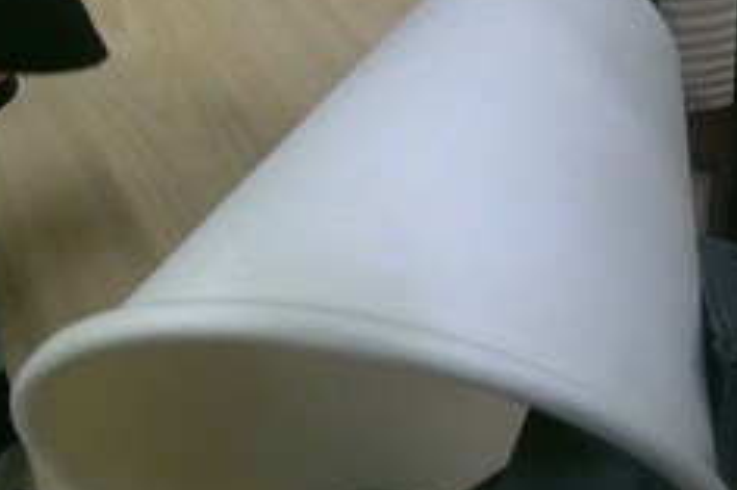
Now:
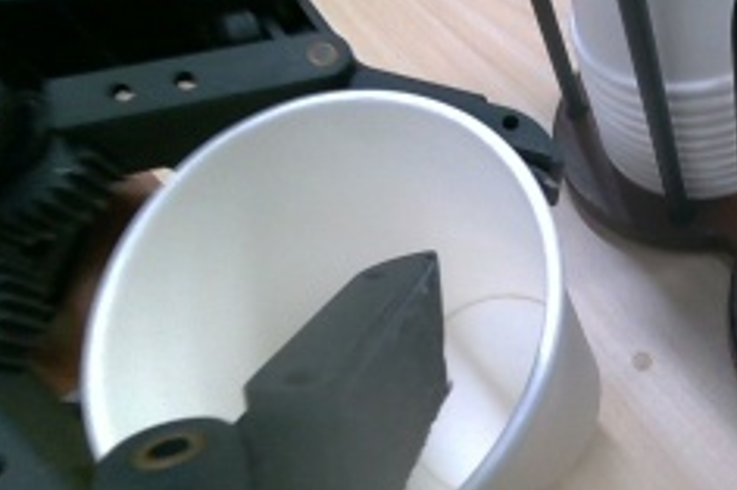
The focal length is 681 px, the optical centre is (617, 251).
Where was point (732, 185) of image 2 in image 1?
[723, 95]
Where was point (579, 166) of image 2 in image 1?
hidden
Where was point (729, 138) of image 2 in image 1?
[724, 33]
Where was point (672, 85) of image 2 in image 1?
out of view
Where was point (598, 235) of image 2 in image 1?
hidden
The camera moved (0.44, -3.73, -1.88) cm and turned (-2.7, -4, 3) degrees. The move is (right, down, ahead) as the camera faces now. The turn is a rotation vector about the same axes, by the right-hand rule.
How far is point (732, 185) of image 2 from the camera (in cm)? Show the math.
Match in image 1: (723, 95)
Lens distortion: small
Corrected for the turn = (723, 95) rotated by (2.7, 4, -3) degrees = (764, 52)
Shift in y = 52 − 185 = -133 px
Pixels from centre = 52 − 251 = -199 px
Depth = (focal length × move down − pixels from centre × move ahead) ÷ shift = (681 × (-3.73) − (-199) × (-1.88)) ÷ (-133) = (-2540.13 − 374.12) ÷ (-133) = -2914.25 ÷ (-133) = 21.9 cm
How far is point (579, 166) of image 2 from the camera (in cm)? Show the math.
Match in image 1: hidden, so can't triangulate
Depth ≈ 24.9 cm
